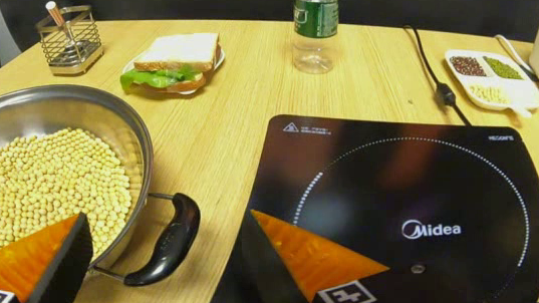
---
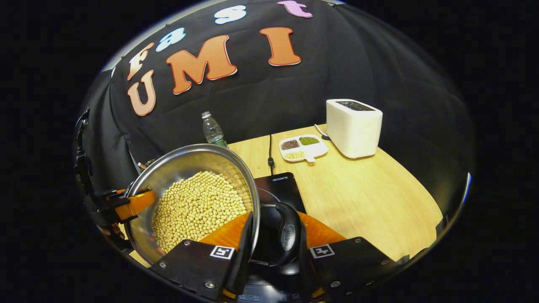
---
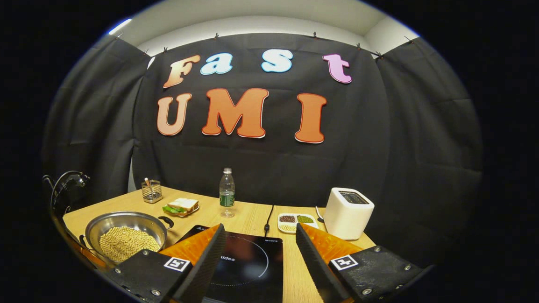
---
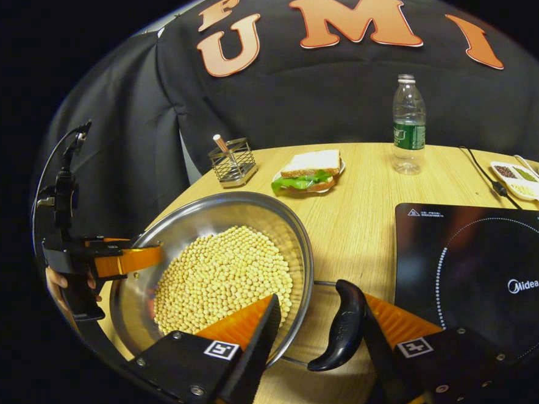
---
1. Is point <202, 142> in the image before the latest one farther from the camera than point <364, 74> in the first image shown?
Yes.
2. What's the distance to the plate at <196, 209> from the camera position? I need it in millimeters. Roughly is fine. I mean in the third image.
562
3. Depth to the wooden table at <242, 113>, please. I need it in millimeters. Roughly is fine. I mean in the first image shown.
388
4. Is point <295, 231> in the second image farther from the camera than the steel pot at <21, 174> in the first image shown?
No.
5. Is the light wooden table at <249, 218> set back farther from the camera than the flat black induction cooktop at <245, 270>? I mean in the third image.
Yes.
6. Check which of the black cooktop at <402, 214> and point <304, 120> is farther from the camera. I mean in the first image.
point <304, 120>
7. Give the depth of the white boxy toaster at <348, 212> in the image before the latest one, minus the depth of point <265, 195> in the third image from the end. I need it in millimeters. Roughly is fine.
105
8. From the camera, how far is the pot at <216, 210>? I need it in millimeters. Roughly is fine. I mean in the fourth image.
277
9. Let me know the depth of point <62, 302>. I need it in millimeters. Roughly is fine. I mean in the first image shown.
89
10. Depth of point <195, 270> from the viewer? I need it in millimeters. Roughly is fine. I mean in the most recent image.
245
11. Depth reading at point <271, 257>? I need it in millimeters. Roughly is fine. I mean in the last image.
224
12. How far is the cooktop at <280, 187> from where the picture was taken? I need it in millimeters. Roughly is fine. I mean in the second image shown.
262
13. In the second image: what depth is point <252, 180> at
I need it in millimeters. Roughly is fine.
150
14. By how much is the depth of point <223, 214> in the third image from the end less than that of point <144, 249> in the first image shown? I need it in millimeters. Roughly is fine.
73
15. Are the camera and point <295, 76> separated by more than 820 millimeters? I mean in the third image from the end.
No.
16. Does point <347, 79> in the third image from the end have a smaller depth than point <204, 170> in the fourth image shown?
Yes.
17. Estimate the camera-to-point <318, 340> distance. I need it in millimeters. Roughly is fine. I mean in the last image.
145
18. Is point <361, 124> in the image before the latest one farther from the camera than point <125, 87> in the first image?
Yes.
